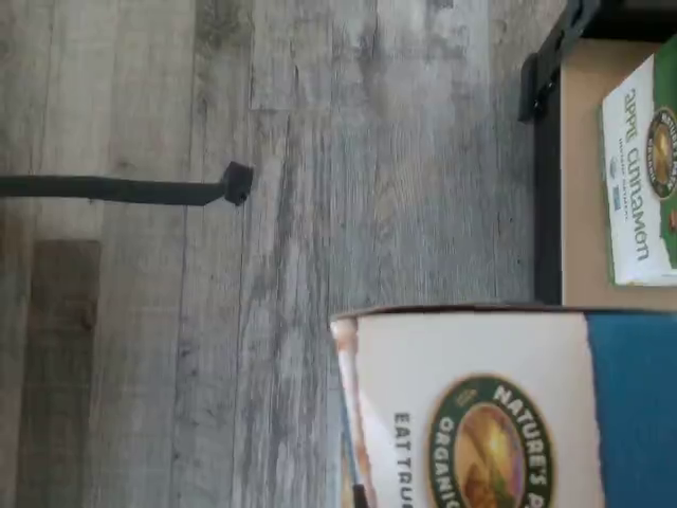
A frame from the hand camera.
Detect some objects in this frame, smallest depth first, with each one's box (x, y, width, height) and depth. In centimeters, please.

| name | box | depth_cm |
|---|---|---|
| green and white box | [601, 37, 76, 249] | 37.6 |
| black metal bar | [534, 81, 28, 224] | 47.7 |
| black metal bar | [0, 162, 253, 44] | 52.1 |

